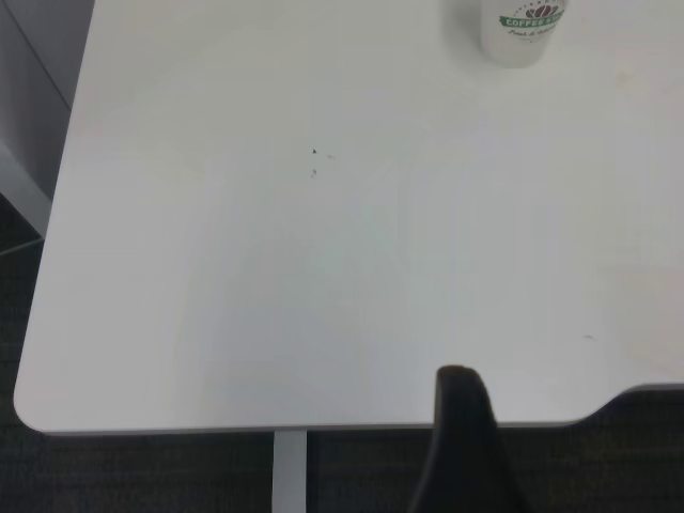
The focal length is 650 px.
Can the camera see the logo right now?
yes
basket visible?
no
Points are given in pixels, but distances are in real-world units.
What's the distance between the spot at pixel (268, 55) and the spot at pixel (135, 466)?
894 millimetres
